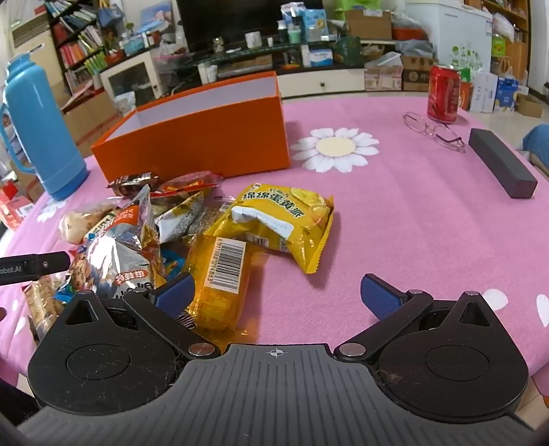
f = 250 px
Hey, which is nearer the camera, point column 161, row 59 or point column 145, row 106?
Point column 145, row 106
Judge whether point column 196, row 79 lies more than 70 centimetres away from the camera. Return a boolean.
True
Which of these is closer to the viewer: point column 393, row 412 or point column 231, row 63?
Point column 393, row 412
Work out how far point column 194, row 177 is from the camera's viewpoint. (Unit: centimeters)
Roughly 28.6 centimetres
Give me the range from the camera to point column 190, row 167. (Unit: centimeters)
Roughly 33.2 centimetres
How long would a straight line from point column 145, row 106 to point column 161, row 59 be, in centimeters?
Roughly 142.1 centimetres
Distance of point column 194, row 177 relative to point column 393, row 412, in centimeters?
Roughly 29.1 centimetres
